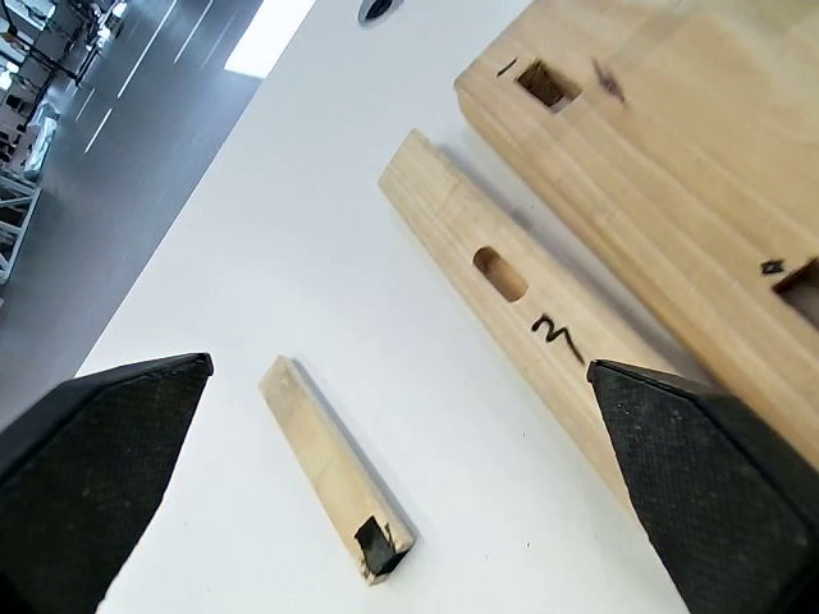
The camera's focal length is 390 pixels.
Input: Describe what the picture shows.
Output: Two dark gripper fingers reach over a white table holding several pieces of light wood, with a grey floor and some equipment in the background.
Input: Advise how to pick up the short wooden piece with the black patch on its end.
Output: Grip it across its narrow sides
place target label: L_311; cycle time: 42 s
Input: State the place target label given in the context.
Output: The place target label is L_311.
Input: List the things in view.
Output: Wooden pieces, white table, gripper fingers, grey floor
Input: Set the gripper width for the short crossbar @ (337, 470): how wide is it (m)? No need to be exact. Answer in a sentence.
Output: The true width of the short crossbar @ (337, 470) is 0.03m.
